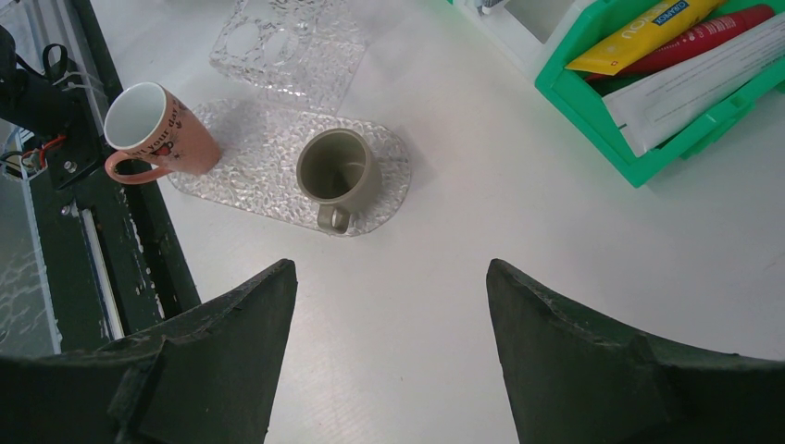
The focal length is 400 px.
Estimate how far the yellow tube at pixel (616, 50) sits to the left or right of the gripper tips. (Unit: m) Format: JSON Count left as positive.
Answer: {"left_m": -0.16}
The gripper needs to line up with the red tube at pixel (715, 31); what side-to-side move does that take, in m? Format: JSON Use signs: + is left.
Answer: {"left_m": -0.25}
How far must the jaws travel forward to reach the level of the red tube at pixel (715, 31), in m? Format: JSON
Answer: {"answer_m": 0.22}
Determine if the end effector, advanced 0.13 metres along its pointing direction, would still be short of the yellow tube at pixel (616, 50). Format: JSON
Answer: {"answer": true}
